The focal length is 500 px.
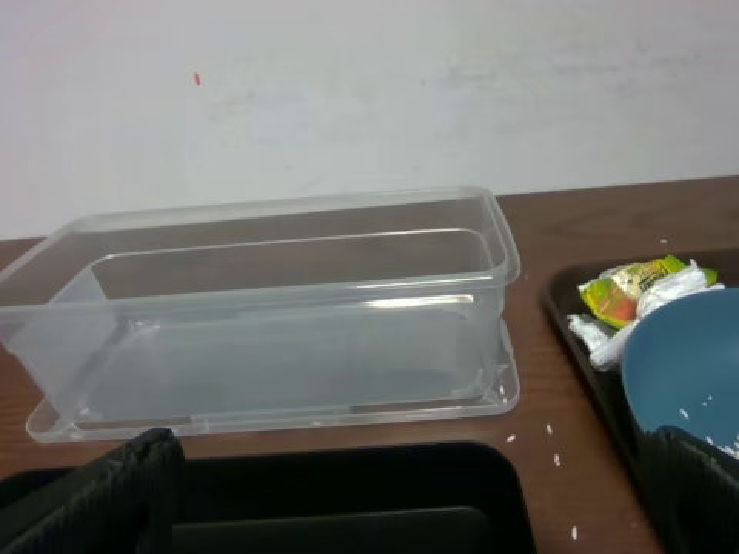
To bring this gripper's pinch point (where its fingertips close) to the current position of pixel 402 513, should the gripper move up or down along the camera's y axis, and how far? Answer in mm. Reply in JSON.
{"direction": "down", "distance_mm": 91}

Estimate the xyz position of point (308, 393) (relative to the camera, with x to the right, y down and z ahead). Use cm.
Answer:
(-3.8, 7.4, 32.4)

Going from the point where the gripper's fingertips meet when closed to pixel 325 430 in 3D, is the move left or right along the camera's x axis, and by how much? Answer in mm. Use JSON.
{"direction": "left", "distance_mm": 34}

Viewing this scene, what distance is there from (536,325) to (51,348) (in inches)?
12.90

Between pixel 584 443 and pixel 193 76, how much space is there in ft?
1.689

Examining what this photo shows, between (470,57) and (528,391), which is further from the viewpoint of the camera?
(470,57)

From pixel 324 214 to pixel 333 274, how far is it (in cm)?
5.0

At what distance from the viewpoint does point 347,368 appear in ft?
1.018

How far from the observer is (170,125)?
57.4cm

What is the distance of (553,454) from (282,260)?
240 millimetres

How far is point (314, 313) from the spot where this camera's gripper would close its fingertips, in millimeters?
192

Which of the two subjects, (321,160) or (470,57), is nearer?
(470,57)

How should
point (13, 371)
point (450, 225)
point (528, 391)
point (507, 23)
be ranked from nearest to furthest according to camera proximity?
point (528, 391) < point (450, 225) < point (13, 371) < point (507, 23)

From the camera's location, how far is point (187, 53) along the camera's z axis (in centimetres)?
53.6

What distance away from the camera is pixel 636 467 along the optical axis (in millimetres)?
259

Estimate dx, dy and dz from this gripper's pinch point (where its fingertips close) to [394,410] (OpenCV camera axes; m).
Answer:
(0.010, 0.052, 0.229)

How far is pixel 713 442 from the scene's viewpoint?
0.264 meters

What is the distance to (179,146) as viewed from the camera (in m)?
0.586

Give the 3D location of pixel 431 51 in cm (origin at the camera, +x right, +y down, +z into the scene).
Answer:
(6.7, -24.0, 52.8)

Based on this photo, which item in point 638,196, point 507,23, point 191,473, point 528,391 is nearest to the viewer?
point 191,473

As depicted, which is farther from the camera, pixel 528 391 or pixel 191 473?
pixel 528 391

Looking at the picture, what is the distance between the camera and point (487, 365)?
309 mm

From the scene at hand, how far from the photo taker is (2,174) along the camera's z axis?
0.608 metres

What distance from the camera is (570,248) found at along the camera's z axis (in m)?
0.479

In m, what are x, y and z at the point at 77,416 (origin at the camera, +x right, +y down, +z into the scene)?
(-0.194, 0.093, 0.347)

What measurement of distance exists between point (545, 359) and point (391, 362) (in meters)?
0.121

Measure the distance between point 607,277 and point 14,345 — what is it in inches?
15.78
